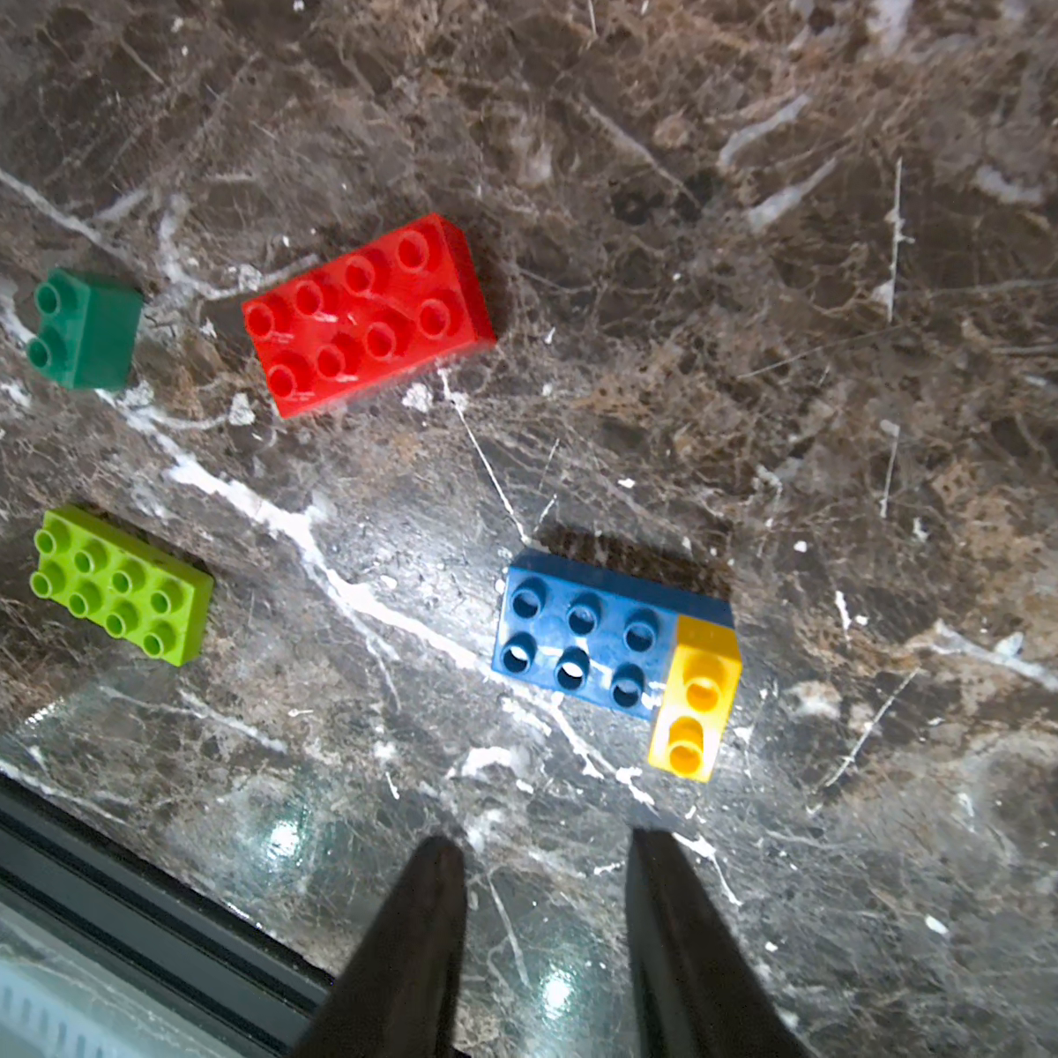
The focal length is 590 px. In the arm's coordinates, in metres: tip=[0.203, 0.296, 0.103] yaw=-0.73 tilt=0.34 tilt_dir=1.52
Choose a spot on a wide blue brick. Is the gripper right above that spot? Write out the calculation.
Wide blue brick: pixel (586, 633)
Going straight down, the gripper lands at: (608, 664)
Offset right in the image ≈ -0.005 m
Offset up in the image ≈ 0.010 m
Image right, in the arm's axes = (cos(yaw), sin(yaw)) = (cos(-0.73), sin(-0.73)) = (0.745, -0.667)
Image up, in the arm's axes = (-sin(yaw), cos(yaw)) = (0.667, 0.745)
Move = offset right × image right + offset up × image up = -0.005 × (0.745, -0.667) + 0.010 × (0.667, 0.745) = (0.003, 0.011) m
New position = tip + move = (0.203, 0.296) + (0.003, 0.011) = (0.206, 0.307) m
Length of the move = √(0.003² + 0.011²) = 0.011 m
Lined up (within 0.02 m)? 0.011 < 0.02, so yes
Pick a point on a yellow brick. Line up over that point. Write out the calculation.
Yellow brick: pixel (704, 674)
Going straight down, the gripper lands at: (608, 664)
Offset right in the image ≈ 0.025 m
Offset up in the image ≈ 0.009 m
Image right, in the arm's axes = (cos(yaw), sin(yaw)) = (cos(-0.73), sin(-0.73)) = (0.745, -0.667)
Image up, in the arm's axes = (-sin(yaw), cos(yaw)) = (0.667, 0.745)
Move = offset right × image right + offset up × image up = 0.025 × (0.745, -0.667) + 0.009 × (0.667, 0.745) = (0.025, -0.010) m
New position = tip + move = (0.203, 0.296) + (0.025, -0.010) = (0.228, 0.286) m
Length of the move = √(0.025² + (-0.010)²) = 0.027 m
Lined up to begin with (within 0.02 m)? 0.027 ≥ 0.02, so no
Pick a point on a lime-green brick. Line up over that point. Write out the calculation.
Lime-green brick: pixel (122, 585)
Going straight down, the gripper lands at: (608, 664)
Offset right in the image ≈ -0.172 m
Offset up in the image ≈ 0.007 m
Image right, in the arm's axes = (cos(yaw), sin(yaw)) = (cos(-0.73), sin(-0.73)) = (0.745, -0.667)
Image up, in the arm's axes = (-sin(yaw), cos(yaw)) = (0.667, 0.745)
Move = offset right × image right + offset up × image up = -0.172 × (0.745, -0.667) + 0.007 × (0.667, 0.745) = (-0.123, 0.120) m
New position = tip + move = (0.203, 0.296) + (-0.123, 0.120) = (0.080, 0.416) m
Length of the move = √((-0.123)² + 0.120²) = 0.172 m
Lined up to begin with (within 0.02 m)? 0.172 ≥ 0.02, so no
